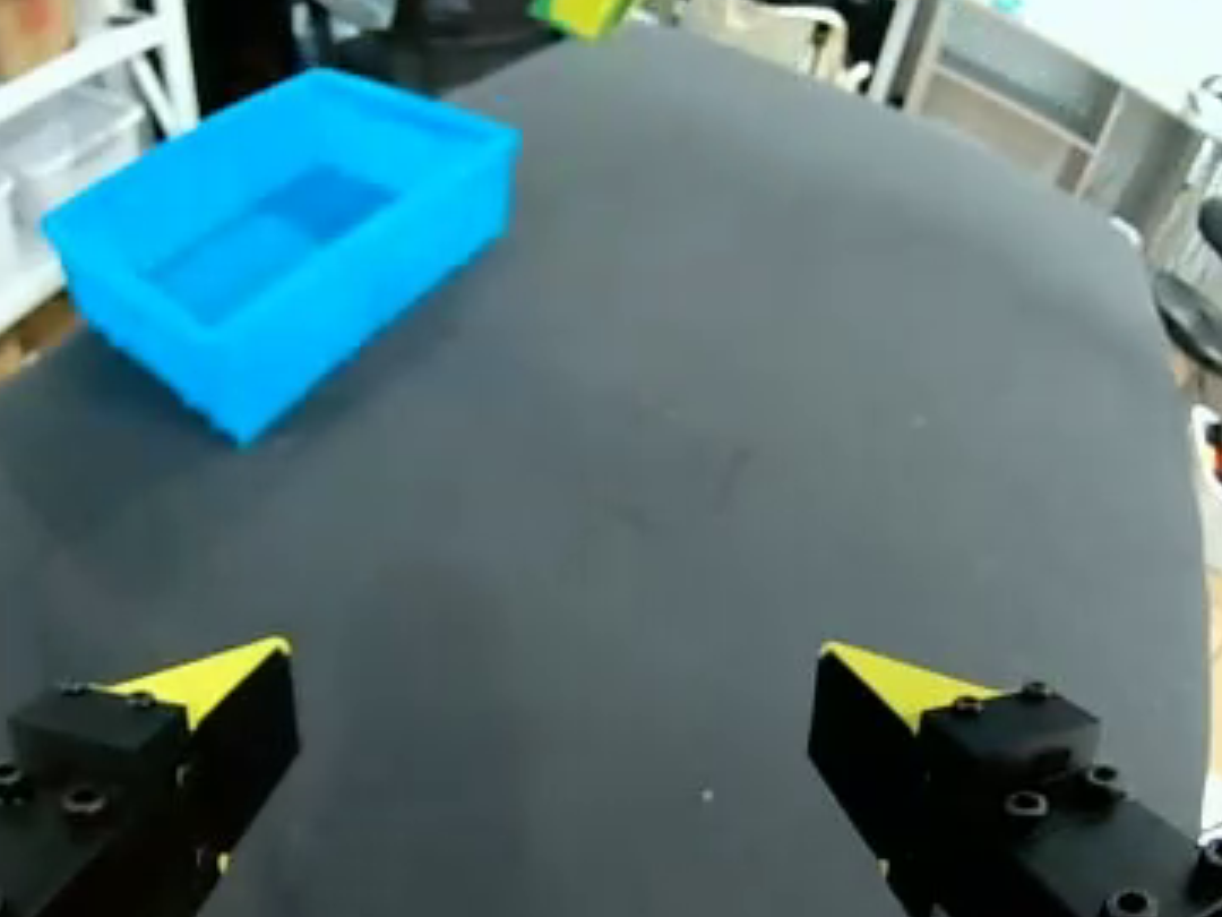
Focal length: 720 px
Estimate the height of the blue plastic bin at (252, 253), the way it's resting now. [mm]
71mm
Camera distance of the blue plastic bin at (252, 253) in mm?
403mm
